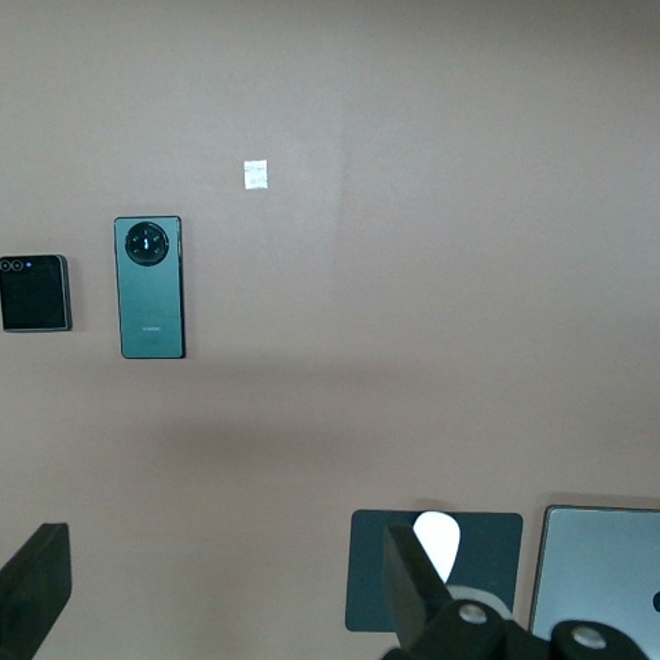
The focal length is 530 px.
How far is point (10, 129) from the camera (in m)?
0.563
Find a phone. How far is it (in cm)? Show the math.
Pixel: (149, 239)
Opposite edges: (147, 216), (151, 357)
Span in the image = sqrt((151 - 147)^2 + (357 - 216)^2) = 141 px
True span: about 15.6 cm
Distance from the camera = focal length * true span / span in the image = 530 * 15.6 / 141 = 58.6 cm
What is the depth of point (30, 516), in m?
0.638
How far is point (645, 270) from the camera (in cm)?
58.7
